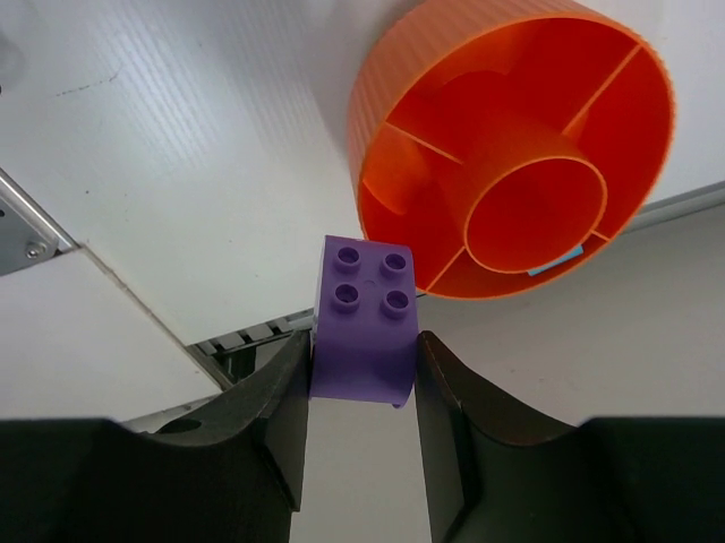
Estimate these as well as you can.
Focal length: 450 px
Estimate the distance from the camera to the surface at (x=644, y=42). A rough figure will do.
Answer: 16 centimetres
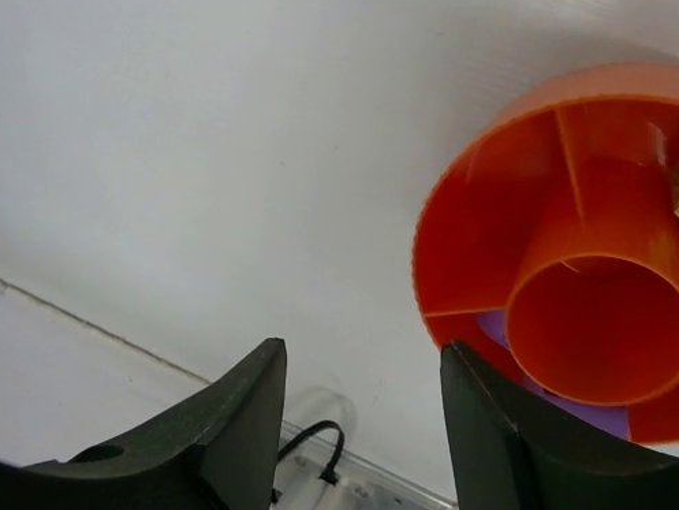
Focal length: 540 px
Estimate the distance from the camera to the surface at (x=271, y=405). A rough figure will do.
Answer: 13 centimetres
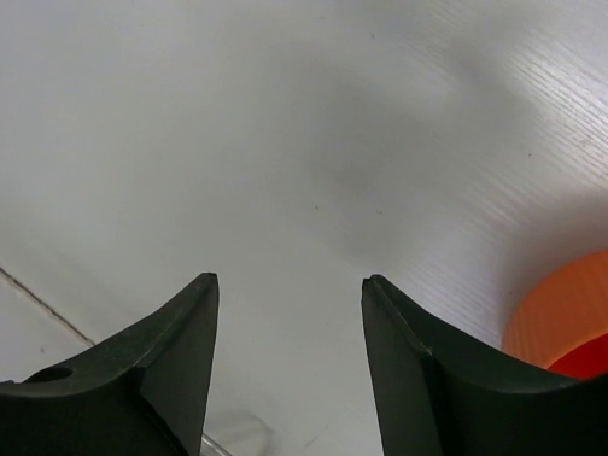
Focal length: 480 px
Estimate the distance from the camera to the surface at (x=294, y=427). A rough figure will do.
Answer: 37 centimetres
